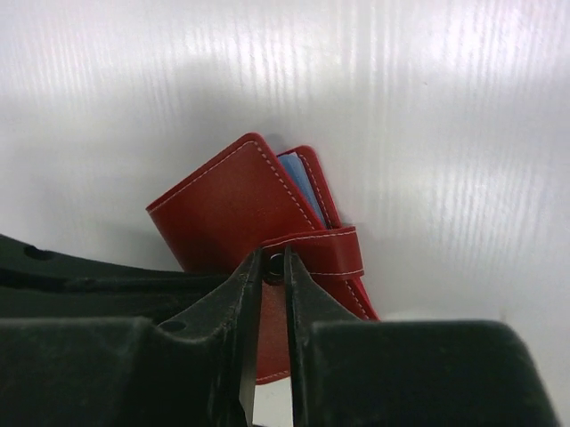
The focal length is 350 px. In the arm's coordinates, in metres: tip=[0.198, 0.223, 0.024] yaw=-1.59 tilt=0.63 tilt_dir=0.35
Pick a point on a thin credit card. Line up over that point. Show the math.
Thin credit card: pixel (291, 164)
Going straight down, the gripper lands at: (273, 261)
Error right in the picture ~ 0.006 m
Error up in the picture ~ 0.040 m
Picture right, in the arm's axes = (cos(yaw), sin(yaw)) = (cos(-1.59), sin(-1.59)) = (-0.019, -1.000)
Picture up, in the arm's axes = (-sin(yaw), cos(yaw)) = (1.000, -0.019)
Move = error right * picture right + error up * picture up = 0.006 * (-0.019, -1.000) + 0.040 * (1.000, -0.019) = (0.040, -0.007) m
Goal = tip + move = (0.198, 0.223) + (0.040, -0.007) = (0.238, 0.216) m
Length of the move = sqrt(0.040**2 + (-0.007)**2) = 0.041 m
Lined up before moving (within 0.02 m)? 0.041 >= 0.02, so no
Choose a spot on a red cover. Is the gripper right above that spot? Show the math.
Red cover: pixel (240, 204)
Going straight down, the gripper lands at: (273, 261)
Error right in the picture ~ -0.013 m
Error up in the picture ~ 0.024 m
Picture right, in the arm's axes = (cos(yaw), sin(yaw)) = (cos(-1.59), sin(-1.59)) = (-0.019, -1.000)
Picture up, in the arm's axes = (-sin(yaw), cos(yaw)) = (1.000, -0.019)
Move = error right * picture right + error up * picture up = -0.013 * (-0.019, -1.000) + 0.024 * (1.000, -0.019) = (0.024, 0.013) m
Goal = tip + move = (0.198, 0.223) + (0.024, 0.013) = (0.222, 0.236) m
Length of the move = sqrt(0.024**2 + 0.013**2) = 0.027 m
Lined up (within 0.02 m)? 0.027 >= 0.02, so no
